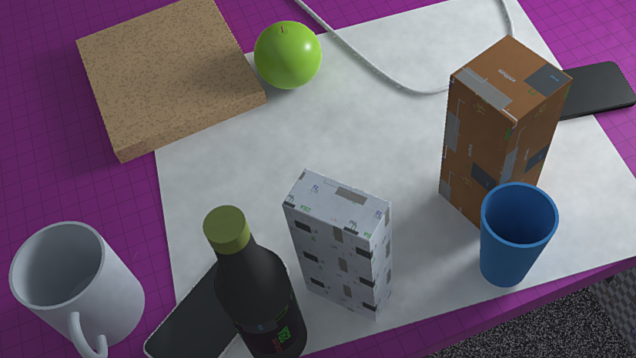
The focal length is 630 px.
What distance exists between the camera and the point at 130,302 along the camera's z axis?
63.1 centimetres

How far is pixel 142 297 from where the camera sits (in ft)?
2.167

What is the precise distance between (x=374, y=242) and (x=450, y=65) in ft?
1.248

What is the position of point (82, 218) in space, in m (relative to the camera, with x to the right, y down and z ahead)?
(-0.272, 0.045, 0.733)

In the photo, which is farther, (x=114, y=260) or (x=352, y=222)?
(x=114, y=260)

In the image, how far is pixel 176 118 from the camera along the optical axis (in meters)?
0.765

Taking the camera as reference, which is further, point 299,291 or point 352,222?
point 299,291

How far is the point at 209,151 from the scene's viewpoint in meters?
0.765

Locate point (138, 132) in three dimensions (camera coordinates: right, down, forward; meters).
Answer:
(-0.214, -0.055, 0.759)

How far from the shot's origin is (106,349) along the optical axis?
24.12 inches

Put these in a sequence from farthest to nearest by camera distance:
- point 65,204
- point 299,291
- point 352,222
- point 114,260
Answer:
1. point 65,204
2. point 299,291
3. point 114,260
4. point 352,222

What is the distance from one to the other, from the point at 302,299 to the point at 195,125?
26.2 cm

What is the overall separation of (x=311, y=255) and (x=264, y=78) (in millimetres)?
290

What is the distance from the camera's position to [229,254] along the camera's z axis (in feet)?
1.457

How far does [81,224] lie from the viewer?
0.599 meters

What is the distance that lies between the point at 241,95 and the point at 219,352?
31.3cm

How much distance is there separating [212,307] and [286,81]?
0.284 m

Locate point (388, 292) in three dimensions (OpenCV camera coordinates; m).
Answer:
(0.070, 0.113, 0.627)

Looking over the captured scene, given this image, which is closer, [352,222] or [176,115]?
[352,222]

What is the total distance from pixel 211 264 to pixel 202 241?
31 mm

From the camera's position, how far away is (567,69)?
765mm

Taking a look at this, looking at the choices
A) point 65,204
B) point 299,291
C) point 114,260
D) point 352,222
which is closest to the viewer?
point 352,222

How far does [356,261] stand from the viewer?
0.525 metres
